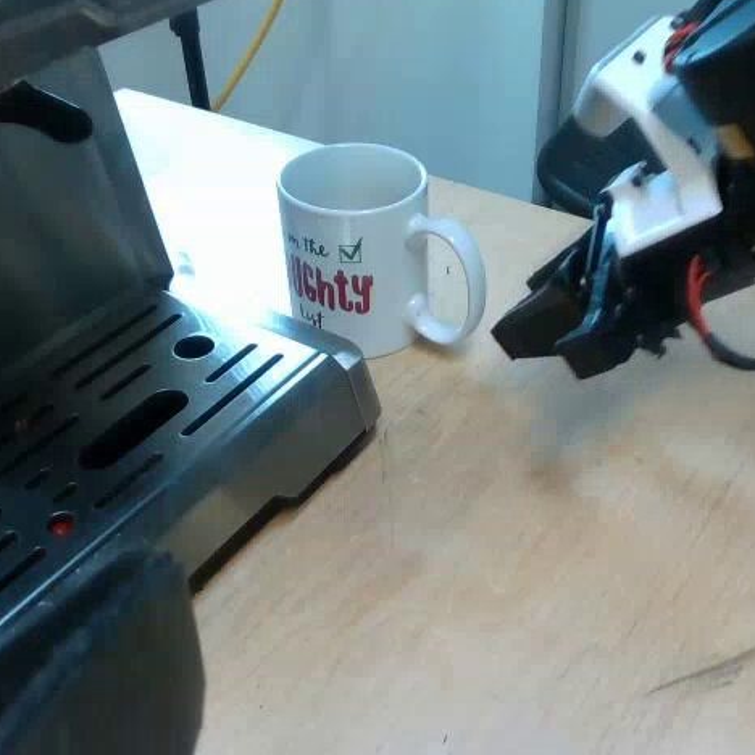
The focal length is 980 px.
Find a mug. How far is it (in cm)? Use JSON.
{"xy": [349, 247], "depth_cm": 50.4}
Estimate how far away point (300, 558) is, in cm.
43.5
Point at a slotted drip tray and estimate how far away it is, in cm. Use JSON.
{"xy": [179, 400], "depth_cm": 43.9}
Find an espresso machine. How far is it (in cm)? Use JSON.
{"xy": [34, 223], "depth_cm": 43.2}
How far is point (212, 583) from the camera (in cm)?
42.4
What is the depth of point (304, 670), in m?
0.39
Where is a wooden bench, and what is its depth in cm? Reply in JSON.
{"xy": [583, 546], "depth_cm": 44.3}
